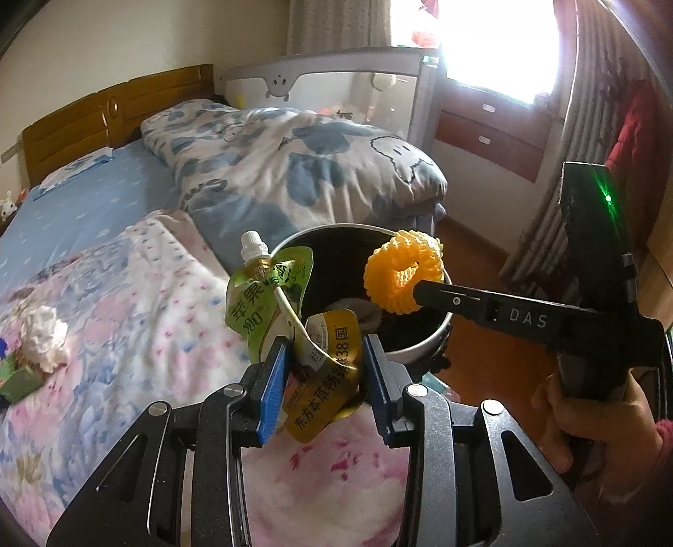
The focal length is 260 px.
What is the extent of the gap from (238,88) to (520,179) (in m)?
1.961

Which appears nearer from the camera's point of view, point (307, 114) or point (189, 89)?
point (307, 114)

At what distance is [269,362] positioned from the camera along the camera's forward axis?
0.094 meters

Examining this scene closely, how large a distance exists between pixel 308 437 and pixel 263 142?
0.665 metres

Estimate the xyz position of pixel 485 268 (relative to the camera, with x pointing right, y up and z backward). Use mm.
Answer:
(960, 49, -1339)

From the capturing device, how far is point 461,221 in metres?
1.488

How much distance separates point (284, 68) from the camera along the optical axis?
1055mm

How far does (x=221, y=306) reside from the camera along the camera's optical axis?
0.244 meters

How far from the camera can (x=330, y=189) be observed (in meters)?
0.417

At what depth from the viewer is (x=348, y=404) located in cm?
10.4

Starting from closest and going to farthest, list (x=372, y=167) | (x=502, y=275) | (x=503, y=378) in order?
1. (x=372, y=167)
2. (x=503, y=378)
3. (x=502, y=275)

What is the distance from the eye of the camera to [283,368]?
3.96 inches

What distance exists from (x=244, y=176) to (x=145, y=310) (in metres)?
0.300

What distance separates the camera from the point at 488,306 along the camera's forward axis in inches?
3.97

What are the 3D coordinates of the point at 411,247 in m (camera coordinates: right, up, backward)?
(0.063, 0.021, -0.180)

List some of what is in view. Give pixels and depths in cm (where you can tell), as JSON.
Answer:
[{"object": "pink floral blanket", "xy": [125, 345], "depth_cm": 19.6}, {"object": "blue-white duvet", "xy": [303, 168], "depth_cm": 44.4}, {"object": "white bin", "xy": [425, 343], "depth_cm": 20.1}, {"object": "crumpled white tissue", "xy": [42, 336]}, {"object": "net", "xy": [401, 275]}]

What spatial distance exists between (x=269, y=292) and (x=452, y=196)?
165.9 centimetres

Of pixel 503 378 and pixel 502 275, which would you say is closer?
pixel 503 378
